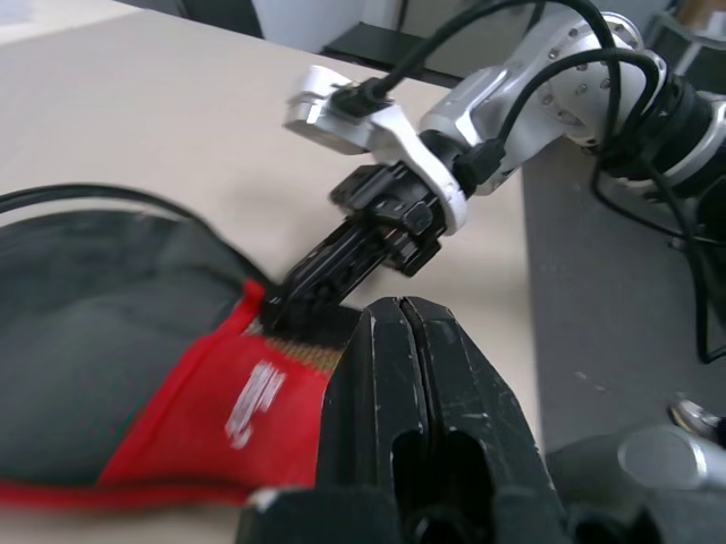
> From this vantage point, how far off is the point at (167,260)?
Maybe 26.5 cm.
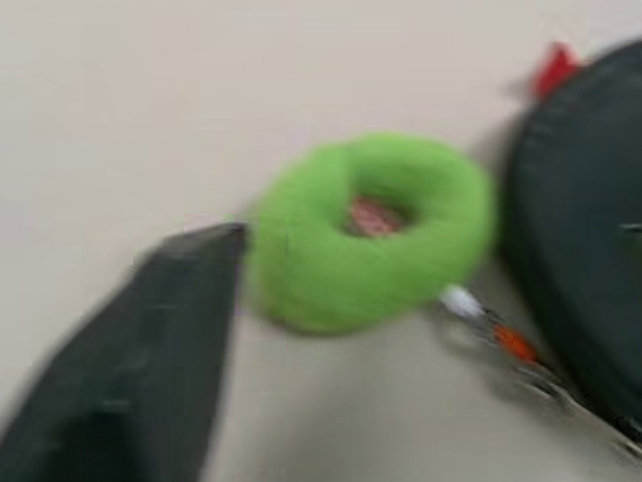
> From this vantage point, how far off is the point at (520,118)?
Maybe 22.4 cm.
